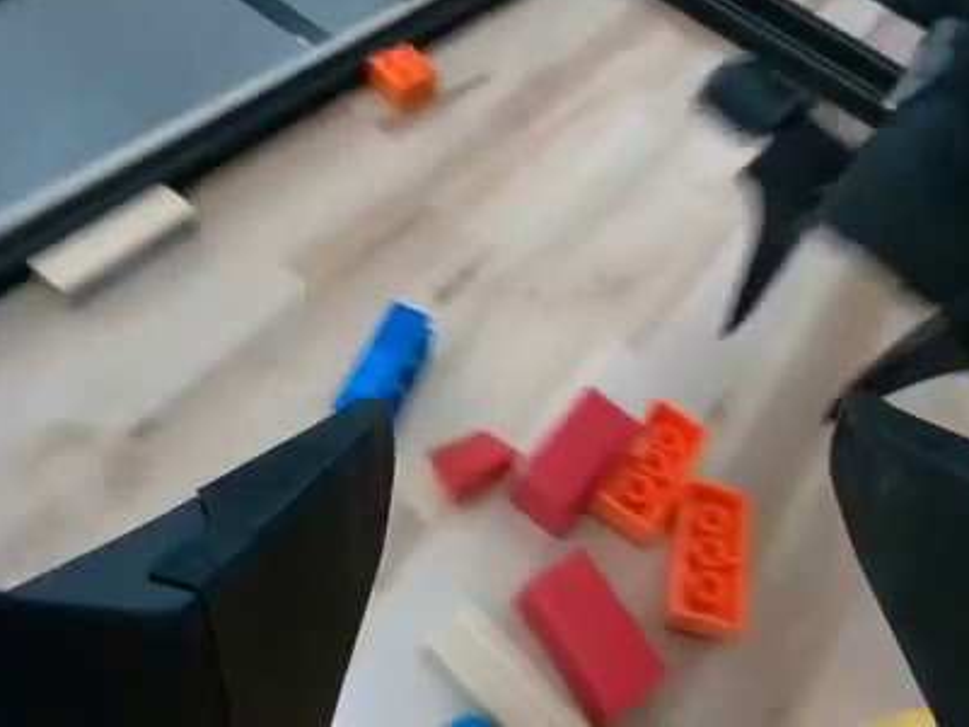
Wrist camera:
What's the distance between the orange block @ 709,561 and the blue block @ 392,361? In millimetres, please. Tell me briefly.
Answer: From the orange block @ 709,561 to the blue block @ 392,361 it is 169 mm.
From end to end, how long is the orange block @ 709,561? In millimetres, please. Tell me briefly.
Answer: The longest measurement of the orange block @ 709,561 is around 69 mm.
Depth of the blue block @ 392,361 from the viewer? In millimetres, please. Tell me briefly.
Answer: From where the picture was taken, the blue block @ 392,361 is about 360 mm away.
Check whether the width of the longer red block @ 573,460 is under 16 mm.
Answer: no
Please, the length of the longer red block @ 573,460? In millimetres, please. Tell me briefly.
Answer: The true length of the longer red block @ 573,460, not its pixel size, is 66 mm.
